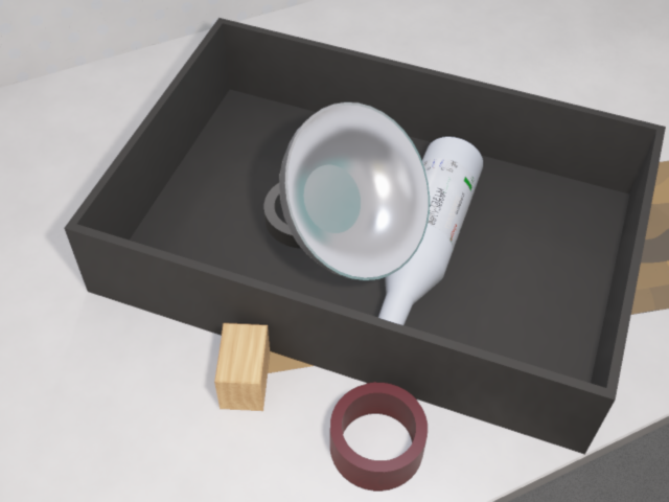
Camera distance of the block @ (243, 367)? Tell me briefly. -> About 901 mm from the camera.
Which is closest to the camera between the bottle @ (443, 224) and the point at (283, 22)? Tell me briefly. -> The bottle @ (443, 224).
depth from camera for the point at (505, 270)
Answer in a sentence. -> The point at (505, 270) sits about 1059 mm away.
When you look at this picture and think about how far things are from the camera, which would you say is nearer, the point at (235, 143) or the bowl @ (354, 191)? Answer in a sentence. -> The bowl @ (354, 191) is nearer the lens.
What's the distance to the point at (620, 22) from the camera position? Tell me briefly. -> About 1373 mm from the camera.
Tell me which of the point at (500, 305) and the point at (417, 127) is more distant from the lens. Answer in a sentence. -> That's the point at (417, 127).
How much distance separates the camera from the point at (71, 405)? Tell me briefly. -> Maybe 941 mm.
